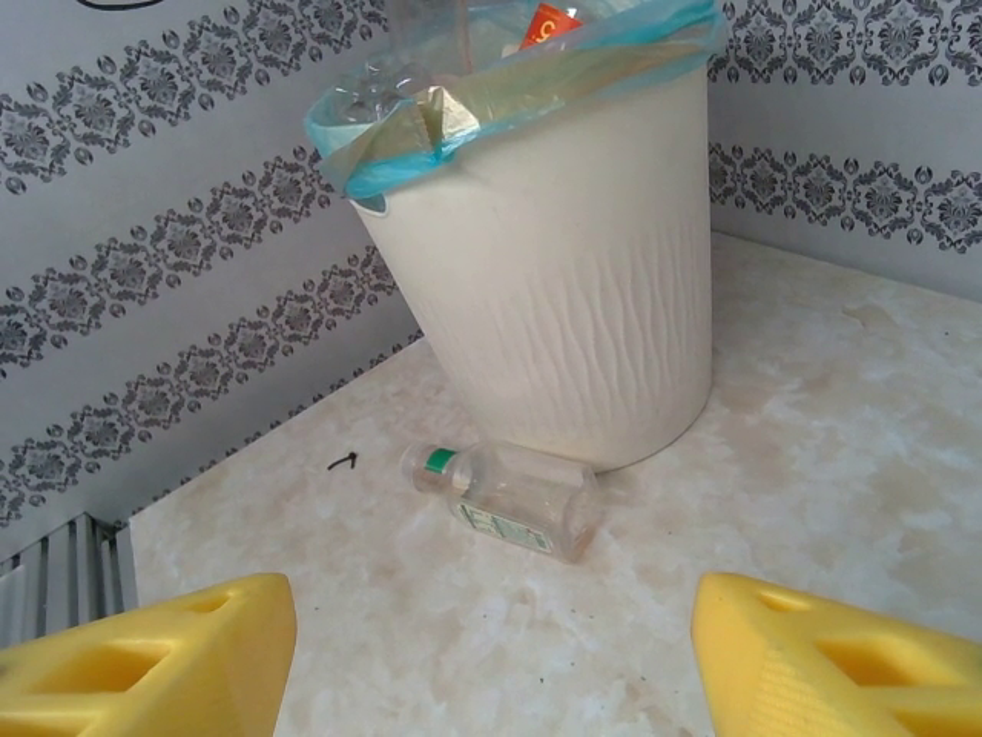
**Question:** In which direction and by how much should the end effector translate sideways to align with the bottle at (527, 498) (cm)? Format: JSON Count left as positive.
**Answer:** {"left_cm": -2.5}

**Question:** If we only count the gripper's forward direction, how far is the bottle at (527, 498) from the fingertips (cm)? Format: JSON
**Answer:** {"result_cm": 27.3}

